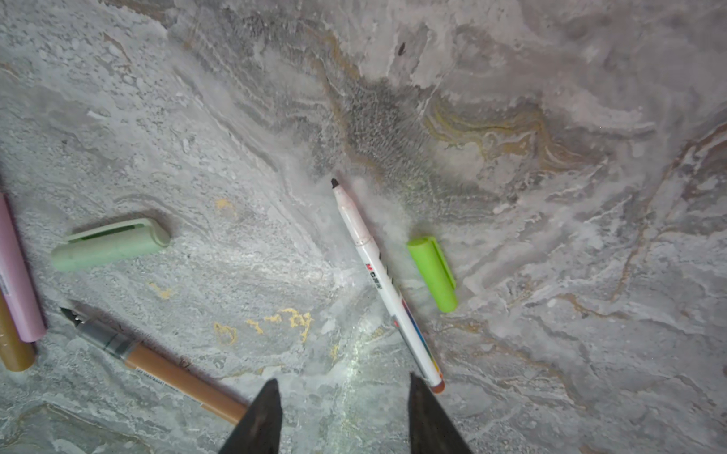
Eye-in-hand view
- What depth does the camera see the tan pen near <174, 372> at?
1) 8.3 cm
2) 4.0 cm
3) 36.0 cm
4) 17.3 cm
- 4
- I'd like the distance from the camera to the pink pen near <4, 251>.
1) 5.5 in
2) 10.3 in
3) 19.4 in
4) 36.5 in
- 1
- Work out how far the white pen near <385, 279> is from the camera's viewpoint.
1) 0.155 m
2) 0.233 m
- 1
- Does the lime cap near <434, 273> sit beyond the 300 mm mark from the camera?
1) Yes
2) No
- 2
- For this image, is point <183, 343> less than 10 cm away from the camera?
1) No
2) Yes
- 1
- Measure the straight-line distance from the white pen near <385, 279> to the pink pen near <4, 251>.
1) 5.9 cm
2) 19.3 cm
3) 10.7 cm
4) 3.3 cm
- 2
